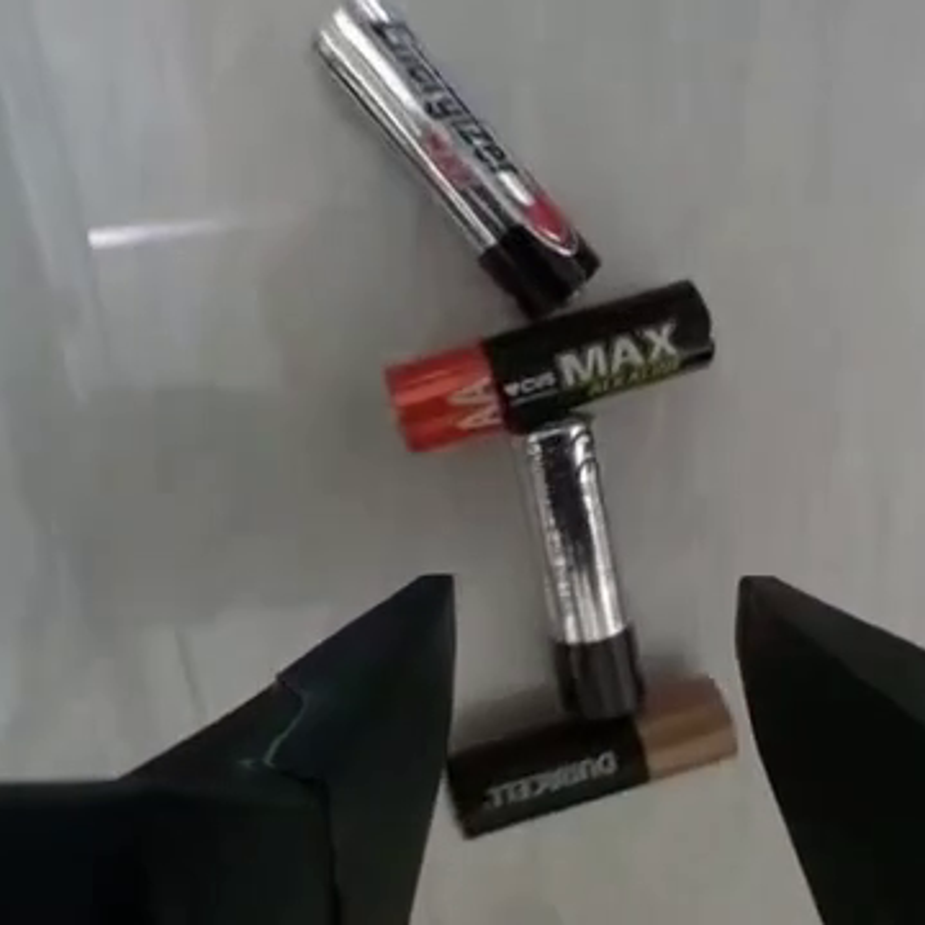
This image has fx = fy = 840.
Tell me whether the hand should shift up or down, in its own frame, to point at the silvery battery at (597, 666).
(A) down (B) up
A
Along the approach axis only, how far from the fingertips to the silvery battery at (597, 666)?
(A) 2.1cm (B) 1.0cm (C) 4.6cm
A
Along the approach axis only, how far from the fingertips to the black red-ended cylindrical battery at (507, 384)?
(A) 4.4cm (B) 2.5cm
B
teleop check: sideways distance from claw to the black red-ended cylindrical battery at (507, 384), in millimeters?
11mm to the left
